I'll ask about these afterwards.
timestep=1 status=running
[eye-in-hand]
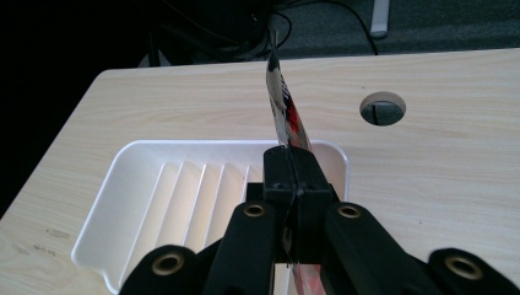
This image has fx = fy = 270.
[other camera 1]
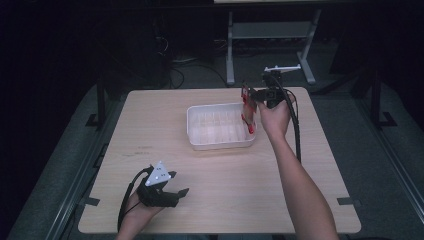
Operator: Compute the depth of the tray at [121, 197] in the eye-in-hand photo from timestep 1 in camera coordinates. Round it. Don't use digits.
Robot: twenty-seven centimetres
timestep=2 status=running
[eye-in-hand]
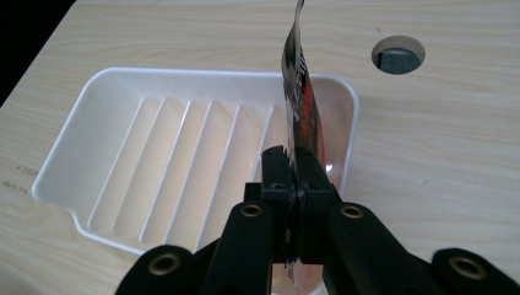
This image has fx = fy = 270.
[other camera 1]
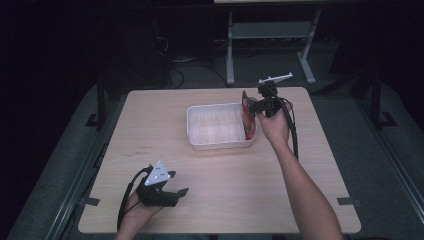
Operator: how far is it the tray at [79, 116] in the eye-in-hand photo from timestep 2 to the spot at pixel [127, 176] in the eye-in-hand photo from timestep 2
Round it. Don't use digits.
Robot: seven centimetres
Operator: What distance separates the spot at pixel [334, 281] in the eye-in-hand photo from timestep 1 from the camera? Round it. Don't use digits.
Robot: seven centimetres
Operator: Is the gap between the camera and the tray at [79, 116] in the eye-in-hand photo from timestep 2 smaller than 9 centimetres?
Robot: no
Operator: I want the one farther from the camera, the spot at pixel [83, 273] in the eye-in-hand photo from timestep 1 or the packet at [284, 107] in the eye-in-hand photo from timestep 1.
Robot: the spot at pixel [83, 273] in the eye-in-hand photo from timestep 1
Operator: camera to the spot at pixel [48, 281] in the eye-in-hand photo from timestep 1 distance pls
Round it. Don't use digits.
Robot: thirty-four centimetres
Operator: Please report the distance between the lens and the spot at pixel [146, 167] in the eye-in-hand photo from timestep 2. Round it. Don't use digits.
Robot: twenty-three centimetres
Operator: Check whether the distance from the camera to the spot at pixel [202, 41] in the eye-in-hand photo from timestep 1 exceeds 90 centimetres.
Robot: yes
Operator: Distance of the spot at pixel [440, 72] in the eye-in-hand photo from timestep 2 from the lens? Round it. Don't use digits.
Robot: twenty-five centimetres
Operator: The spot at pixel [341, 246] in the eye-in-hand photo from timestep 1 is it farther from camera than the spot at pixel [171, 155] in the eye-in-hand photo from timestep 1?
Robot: no
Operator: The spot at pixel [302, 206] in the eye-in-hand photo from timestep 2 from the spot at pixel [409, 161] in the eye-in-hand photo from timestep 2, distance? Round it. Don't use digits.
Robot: nineteen centimetres
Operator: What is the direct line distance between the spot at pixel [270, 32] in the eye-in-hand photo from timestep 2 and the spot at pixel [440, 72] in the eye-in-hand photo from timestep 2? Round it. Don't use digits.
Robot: nineteen centimetres
